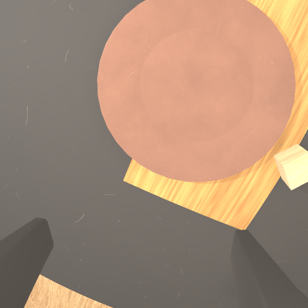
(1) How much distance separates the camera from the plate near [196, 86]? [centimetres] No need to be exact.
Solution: About 31 cm.
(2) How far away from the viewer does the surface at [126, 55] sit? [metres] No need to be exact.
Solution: About 0.31 m.
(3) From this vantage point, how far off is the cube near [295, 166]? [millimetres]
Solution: About 292 mm.
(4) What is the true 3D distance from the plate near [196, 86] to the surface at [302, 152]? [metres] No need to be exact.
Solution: About 0.17 m.
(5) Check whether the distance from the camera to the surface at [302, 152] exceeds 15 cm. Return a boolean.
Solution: True
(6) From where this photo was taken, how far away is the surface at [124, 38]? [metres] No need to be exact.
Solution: About 0.30 m.
